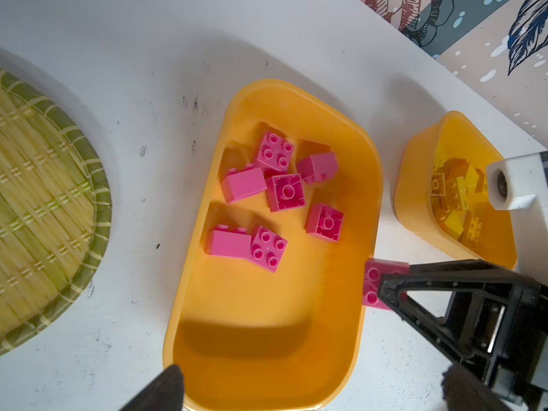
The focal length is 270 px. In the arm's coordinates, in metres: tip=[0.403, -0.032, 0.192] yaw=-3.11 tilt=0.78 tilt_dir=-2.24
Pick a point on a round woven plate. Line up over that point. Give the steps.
Round woven plate: at (20, 189)
Where the gripper would land: (206, 302)
Offset right in the picture ≈ -0.121 m
Offset up in the picture ≈ 0.081 m
Picture right, in the arm's axes = (cos(yaw), sin(yaw)) = (cos(-3.11), sin(-3.11)) = (-1.000, -0.032)
Picture up, in the arm's axes = (-sin(yaw), cos(yaw)) = (0.032, -1.000)
Move = offset right × picture right + offset up × picture up = -0.121 × (-1.000, -0.032) + 0.081 × (0.032, -1.000) = (0.124, -0.077) m
New position = tip + move = (0.403, -0.032) + (0.124, -0.077) = (0.527, -0.109) m
Length of the move = √(0.124² + (-0.077)²) = 0.146 m
Already lined up (within 0.02 m)? 0.146 ≥ 0.02, so no
